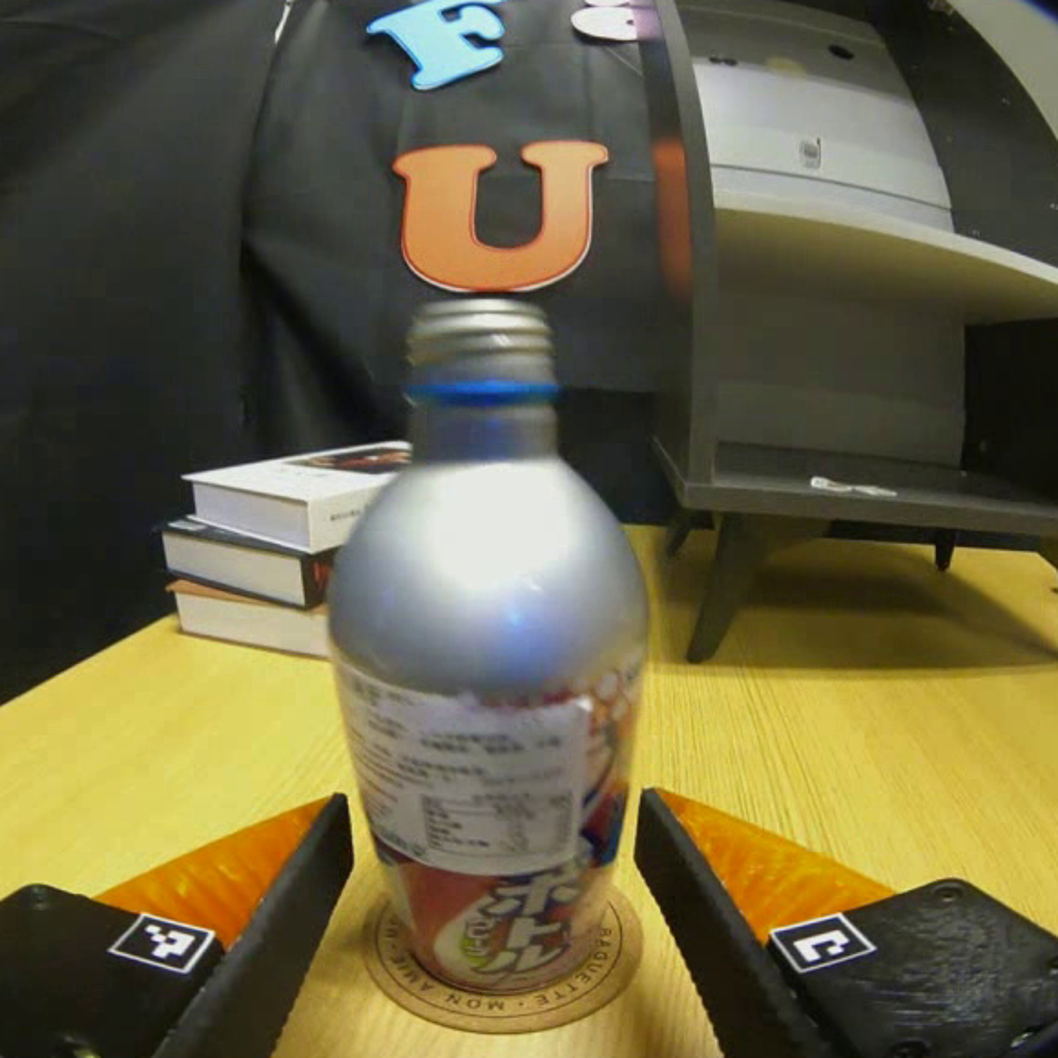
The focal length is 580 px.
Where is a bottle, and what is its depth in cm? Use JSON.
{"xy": [491, 655], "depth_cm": 8.7}
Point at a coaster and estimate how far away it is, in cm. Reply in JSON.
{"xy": [500, 985], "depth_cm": 11.7}
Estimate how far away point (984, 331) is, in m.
0.411
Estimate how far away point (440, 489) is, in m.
0.099
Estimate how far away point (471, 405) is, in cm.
9.7
